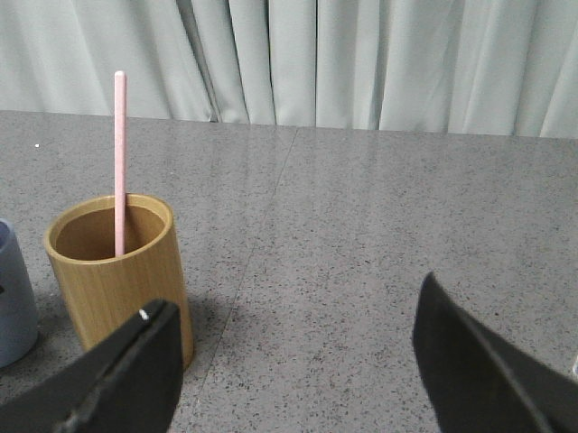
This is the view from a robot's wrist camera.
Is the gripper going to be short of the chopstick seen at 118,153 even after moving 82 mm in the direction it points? Yes
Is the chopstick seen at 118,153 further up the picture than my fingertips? Yes
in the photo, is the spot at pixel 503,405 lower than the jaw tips Yes
